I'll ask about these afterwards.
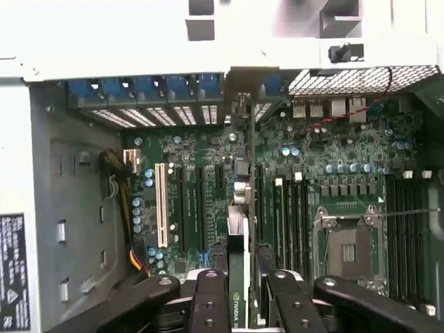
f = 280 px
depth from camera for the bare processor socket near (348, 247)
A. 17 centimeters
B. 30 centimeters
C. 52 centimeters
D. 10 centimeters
B.
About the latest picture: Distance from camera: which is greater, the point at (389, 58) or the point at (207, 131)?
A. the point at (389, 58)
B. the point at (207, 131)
B.
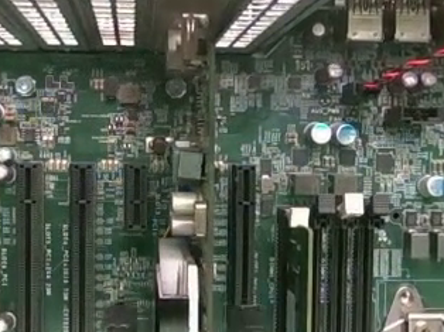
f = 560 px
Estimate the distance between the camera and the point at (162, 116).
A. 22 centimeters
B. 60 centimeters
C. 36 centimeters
A.
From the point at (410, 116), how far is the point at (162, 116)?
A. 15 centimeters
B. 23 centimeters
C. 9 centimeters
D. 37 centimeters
C.
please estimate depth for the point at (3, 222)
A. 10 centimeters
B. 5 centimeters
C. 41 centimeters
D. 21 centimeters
D.
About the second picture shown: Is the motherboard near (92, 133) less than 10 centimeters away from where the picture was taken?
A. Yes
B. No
B.
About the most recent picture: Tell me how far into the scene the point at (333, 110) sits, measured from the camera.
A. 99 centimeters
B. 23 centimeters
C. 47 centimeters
B.
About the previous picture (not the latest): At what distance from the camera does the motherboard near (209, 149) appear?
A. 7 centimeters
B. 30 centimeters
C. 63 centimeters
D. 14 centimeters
B.
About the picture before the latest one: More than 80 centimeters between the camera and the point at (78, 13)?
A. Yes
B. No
B.
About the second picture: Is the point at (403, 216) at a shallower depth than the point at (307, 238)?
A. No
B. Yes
A.
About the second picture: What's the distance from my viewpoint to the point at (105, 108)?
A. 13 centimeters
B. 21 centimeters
B.
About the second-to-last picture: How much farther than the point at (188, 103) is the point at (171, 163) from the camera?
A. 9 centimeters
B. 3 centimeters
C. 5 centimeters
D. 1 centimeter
A.
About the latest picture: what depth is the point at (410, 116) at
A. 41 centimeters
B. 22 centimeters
B.
